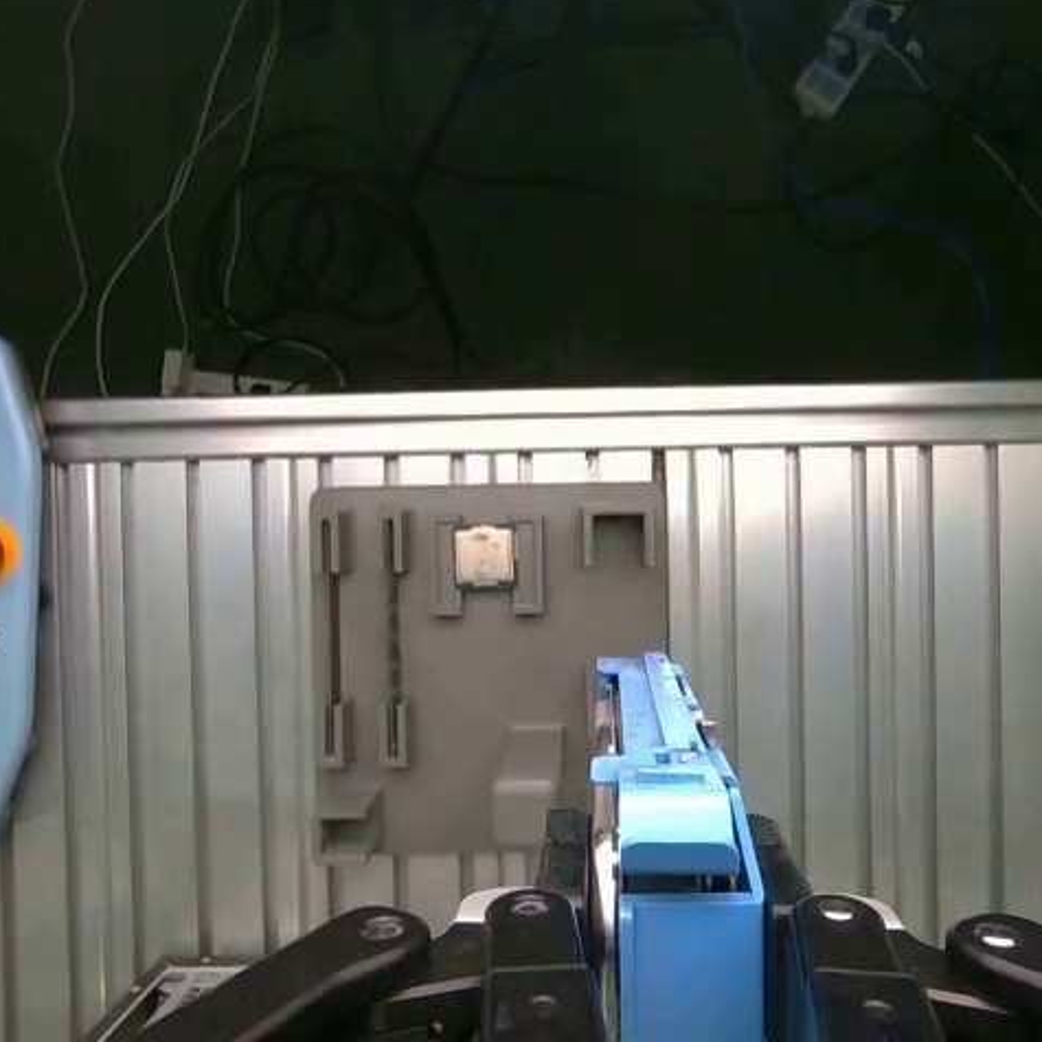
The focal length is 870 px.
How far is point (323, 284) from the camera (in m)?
1.345
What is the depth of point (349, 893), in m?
0.521
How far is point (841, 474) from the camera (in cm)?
52.1
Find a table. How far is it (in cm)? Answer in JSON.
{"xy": [981, 648], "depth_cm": 52.2}
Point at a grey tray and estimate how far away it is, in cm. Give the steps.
Location: (542, 670)
Edges: (488, 486), (492, 853)
Size in pixels = sqrt((492 - 488)^2 + (853 - 486)^2) = 367 px
True size ≈ 21.7 cm
Distance = focal length * true size / size in pixels = 870 * 21.7 / 367 = 51.4 cm
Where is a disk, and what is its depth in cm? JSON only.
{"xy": [657, 735], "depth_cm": 17.4}
